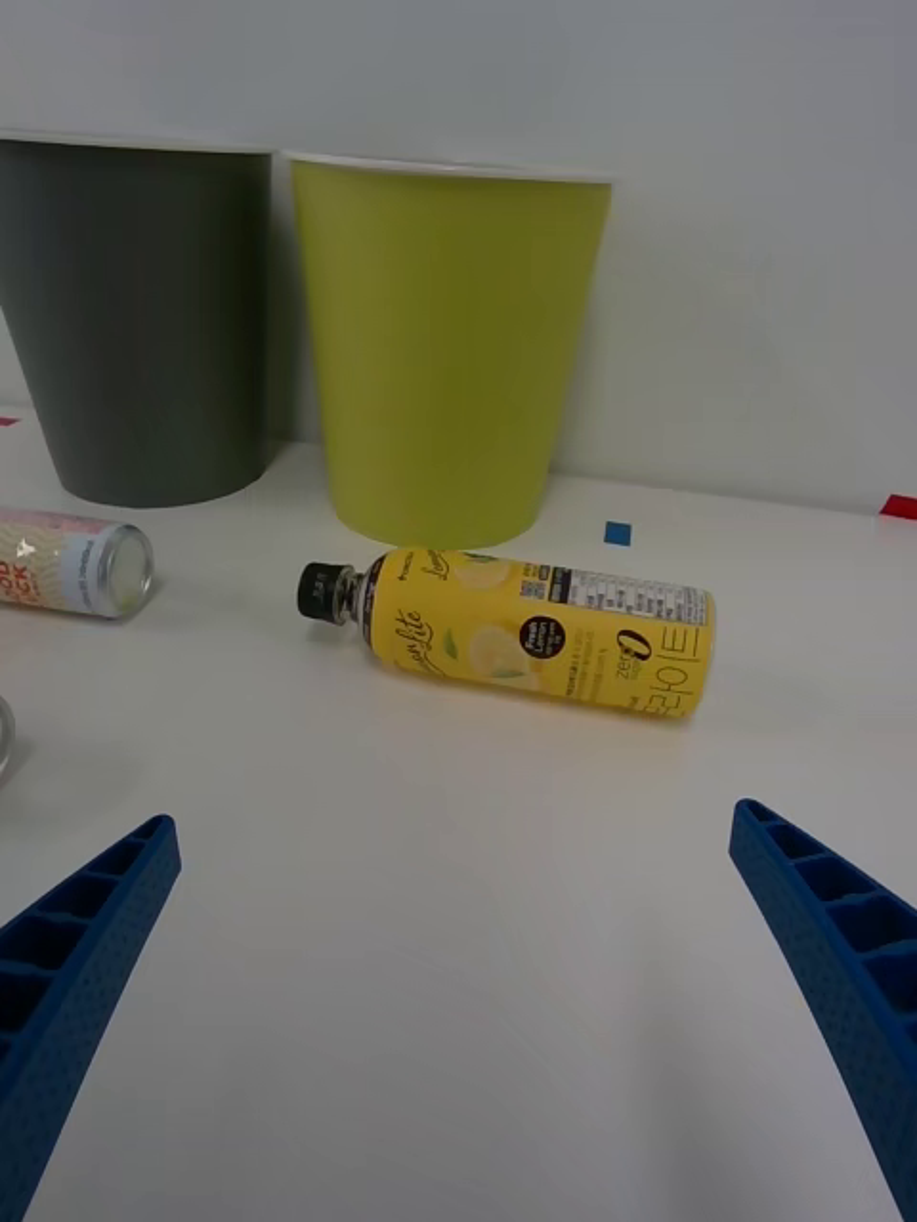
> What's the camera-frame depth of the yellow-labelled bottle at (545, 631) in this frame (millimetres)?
349 millimetres
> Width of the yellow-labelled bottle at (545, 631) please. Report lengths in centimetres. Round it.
6 centimetres
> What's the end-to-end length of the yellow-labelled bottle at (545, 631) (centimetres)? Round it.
20 centimetres
